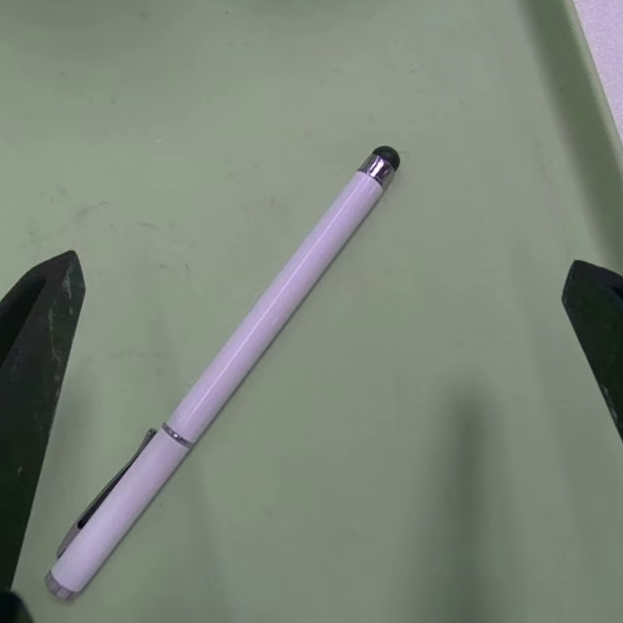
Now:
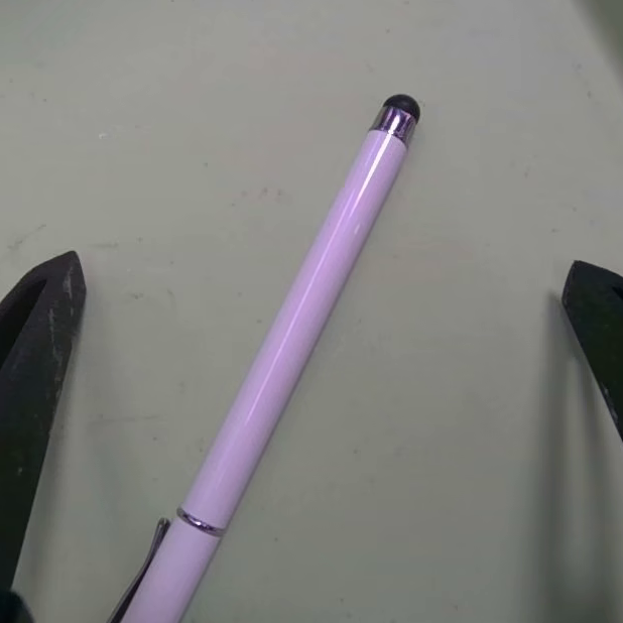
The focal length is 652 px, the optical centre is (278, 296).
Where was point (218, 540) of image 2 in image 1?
[188, 451]
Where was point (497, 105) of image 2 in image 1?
[463, 163]
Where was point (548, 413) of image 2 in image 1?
[452, 406]
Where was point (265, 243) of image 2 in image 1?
[263, 242]
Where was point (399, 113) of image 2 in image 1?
[382, 161]
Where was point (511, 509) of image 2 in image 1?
[408, 471]
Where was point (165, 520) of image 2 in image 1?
[153, 430]
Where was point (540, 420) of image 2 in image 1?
[444, 410]
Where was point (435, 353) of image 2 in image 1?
[375, 346]
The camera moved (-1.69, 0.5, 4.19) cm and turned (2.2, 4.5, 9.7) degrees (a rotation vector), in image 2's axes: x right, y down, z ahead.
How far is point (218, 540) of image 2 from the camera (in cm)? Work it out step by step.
Same point in image 1: (188, 451)
Lens distortion: small
With the camera's turn undone = (188, 451) rotated by (-2.2, -4.5, -9.7) degrees = (165, 497)
Disparity in x = 165 - 218 = -53 px
Pixels from centre = 165 - 278 = -113 px
Depth = (focal length * move right - pixels from centre * move ahead) / disparity = (652 * (-1.69) - (-113) * 4.19) / (-53) = (-1101.88 - (-473.47)) / (-53) = -628.41 / (-53) = 11.9 cm
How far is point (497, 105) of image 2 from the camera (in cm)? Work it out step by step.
Same point in image 1: (463, 163)
Lens distortion: small
With the camera's turn undone = (463, 163) rotated by (-2.2, -4.5, -9.7) degrees = (386, 167)
Disparity in x = 386 - 497 = -111 px
Pixels from centre = 386 - 278 = 108 px
Depth = (focal length * move right - pixels from centre * move ahead) / disparity = (652 * (-1.69) - 108 * 4.19) / (-111) = (-1101.88 - 452.52) / (-111) = -1554.4 / (-111) = 14.0 cm
